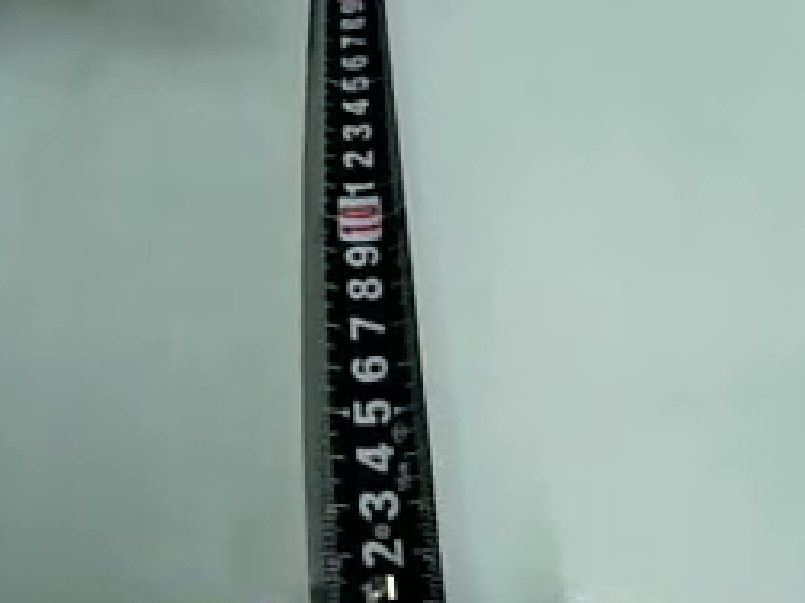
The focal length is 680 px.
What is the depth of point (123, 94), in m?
0.206
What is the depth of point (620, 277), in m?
0.172
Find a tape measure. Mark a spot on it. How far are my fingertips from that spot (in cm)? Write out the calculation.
Where the fingertips would meet: at (447, 586), depth ≈ 12.5 cm
Tape measure: at (380, 601), depth ≈ 9.9 cm
Ahead = object depth - fingertip depth = 9.9 - 12.5 = -2.6 cm
Right of the fingertips ≈ -1.1 cm
Down from the fingertips ≈ -1.0 cm
Total distance = sqrt(ahead^2 + right^2 + down^2) = sqrt((-2.6)^2 + (-1.1)^2 + (-1.0)^2) = 3.0 cm
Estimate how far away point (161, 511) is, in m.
0.140
